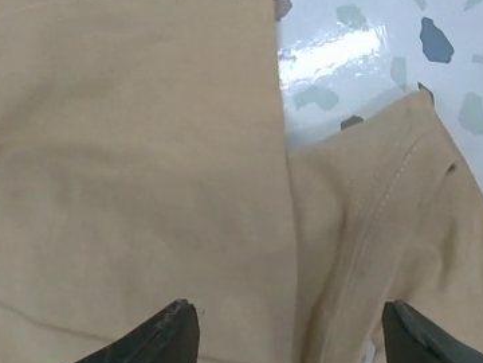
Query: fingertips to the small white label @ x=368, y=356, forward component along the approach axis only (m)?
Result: ~0.044 metres
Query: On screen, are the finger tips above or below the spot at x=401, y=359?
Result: Above
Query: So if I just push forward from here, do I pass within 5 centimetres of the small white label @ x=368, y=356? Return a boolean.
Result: False
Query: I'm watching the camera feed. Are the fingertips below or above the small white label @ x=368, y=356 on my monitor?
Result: Above
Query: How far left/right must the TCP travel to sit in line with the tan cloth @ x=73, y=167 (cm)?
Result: Left by 9.6 centimetres
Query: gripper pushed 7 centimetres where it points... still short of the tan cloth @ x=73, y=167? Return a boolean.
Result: True
